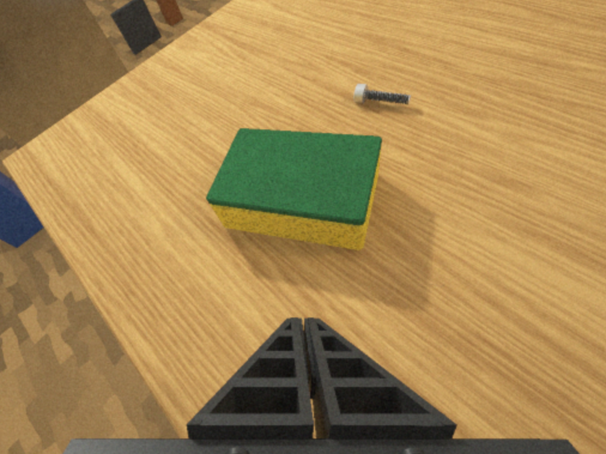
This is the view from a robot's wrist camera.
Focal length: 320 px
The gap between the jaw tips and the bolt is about 23.0 centimeters.
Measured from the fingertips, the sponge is 11.2 centimeters away.
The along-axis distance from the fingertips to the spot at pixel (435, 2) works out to 31.5 centimeters.
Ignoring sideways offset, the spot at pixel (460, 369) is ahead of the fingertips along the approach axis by 3.4 centimeters.
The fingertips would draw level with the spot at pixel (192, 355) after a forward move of 6.3 centimeters.
